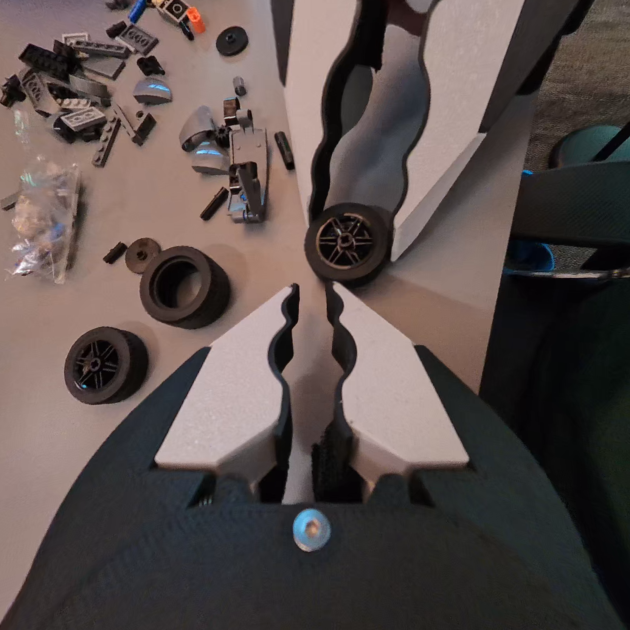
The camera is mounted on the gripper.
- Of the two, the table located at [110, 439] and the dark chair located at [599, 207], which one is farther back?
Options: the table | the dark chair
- the dark chair
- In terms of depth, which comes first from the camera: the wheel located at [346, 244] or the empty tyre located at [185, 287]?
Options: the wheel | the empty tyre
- the wheel
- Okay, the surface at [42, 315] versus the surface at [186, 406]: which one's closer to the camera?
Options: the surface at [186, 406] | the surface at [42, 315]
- the surface at [186, 406]
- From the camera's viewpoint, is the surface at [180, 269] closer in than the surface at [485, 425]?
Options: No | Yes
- No
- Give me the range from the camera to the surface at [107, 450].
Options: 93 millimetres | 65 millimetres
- 65 millimetres
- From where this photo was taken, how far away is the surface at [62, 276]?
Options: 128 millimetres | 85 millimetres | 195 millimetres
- 195 millimetres
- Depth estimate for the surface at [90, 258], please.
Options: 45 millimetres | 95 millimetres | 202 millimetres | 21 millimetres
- 202 millimetres
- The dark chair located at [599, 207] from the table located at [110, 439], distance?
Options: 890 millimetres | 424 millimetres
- 424 millimetres
